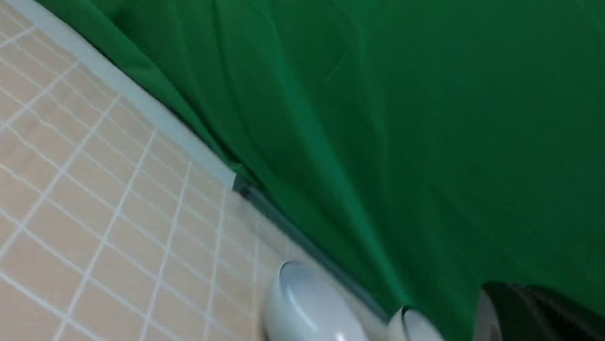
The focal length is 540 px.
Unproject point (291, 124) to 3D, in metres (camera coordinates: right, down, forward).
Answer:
(-0.013, -0.055, 0.654)

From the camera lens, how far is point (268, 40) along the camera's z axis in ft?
2.057

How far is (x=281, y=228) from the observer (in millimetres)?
648

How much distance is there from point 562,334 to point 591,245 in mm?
720

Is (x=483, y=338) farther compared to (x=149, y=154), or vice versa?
(x=149, y=154)

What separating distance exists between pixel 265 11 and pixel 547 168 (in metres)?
0.400

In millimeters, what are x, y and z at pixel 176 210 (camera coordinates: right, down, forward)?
(-111, 35, 481)

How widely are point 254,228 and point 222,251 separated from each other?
95 mm

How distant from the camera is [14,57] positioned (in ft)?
1.491

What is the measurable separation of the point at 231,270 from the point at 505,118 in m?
0.390

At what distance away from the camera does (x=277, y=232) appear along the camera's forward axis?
0.629 meters

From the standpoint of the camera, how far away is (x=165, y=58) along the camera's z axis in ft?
2.051

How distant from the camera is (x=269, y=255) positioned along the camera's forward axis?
1.870 ft

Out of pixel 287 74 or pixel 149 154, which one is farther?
pixel 287 74

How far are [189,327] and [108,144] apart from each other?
181 mm

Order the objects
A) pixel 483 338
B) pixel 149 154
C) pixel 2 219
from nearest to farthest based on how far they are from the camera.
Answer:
pixel 483 338 < pixel 2 219 < pixel 149 154

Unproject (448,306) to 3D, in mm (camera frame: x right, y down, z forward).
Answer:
(204, 190, 757)

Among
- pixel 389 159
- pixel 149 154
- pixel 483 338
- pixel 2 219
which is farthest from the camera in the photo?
pixel 389 159

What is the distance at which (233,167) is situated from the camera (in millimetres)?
658

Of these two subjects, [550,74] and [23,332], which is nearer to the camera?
[23,332]

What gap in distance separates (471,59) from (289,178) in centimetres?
26.0

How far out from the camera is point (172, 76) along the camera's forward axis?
63.1 centimetres

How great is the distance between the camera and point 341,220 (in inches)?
27.40
